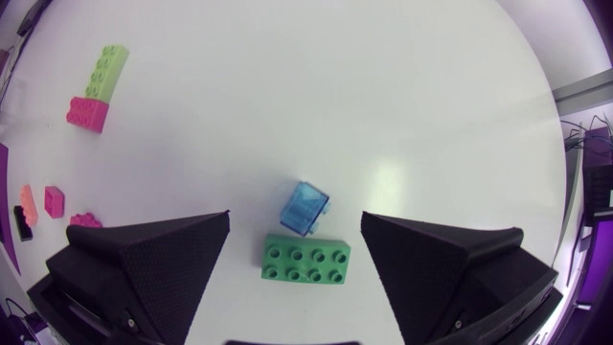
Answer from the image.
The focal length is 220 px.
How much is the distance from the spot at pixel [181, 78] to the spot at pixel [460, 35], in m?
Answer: 0.335 meters
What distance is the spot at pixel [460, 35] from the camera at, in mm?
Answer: 194 millimeters
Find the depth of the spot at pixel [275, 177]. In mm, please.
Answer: 166 millimeters
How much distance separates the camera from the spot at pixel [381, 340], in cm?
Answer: 16.0 centimeters
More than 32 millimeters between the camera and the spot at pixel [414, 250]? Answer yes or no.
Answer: Yes
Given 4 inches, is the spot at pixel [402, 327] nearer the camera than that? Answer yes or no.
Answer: Yes
